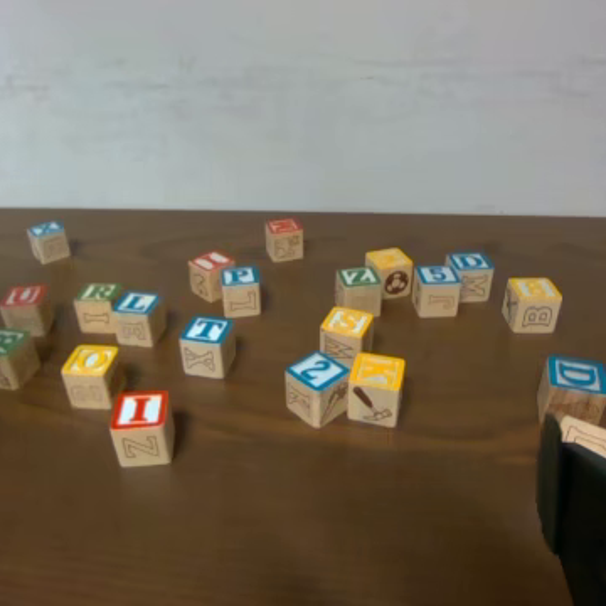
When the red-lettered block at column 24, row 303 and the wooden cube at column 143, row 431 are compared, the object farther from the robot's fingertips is the red-lettered block.
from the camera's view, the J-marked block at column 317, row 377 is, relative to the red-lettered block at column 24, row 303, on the right.
